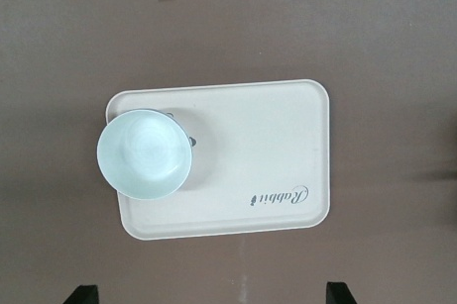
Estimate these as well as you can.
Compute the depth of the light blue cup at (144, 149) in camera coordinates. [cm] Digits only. 52.3
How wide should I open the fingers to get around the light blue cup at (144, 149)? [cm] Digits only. 11.8
